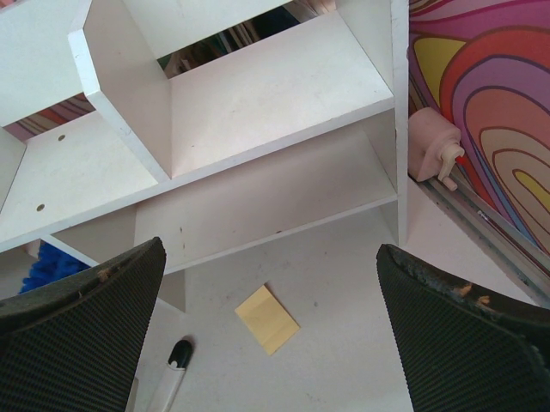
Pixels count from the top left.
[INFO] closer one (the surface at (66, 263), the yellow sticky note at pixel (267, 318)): the surface at (66, 263)
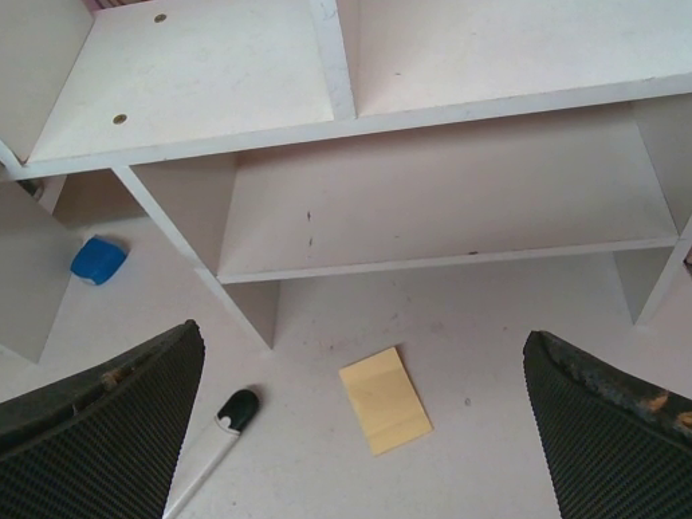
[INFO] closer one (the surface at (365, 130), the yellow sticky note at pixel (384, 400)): the surface at (365, 130)
